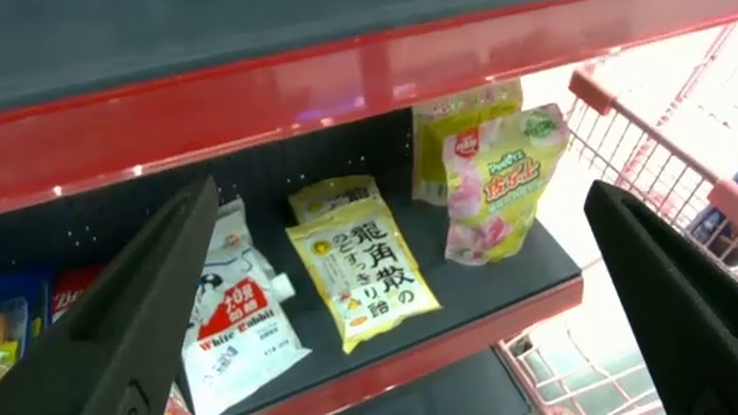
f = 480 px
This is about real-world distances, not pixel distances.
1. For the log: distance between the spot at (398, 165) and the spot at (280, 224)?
214 mm
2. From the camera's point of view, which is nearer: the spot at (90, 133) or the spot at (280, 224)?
the spot at (90, 133)
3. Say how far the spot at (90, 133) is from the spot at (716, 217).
576 mm
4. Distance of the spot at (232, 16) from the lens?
244 mm
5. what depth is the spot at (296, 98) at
232 mm
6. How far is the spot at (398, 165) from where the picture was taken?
769 mm
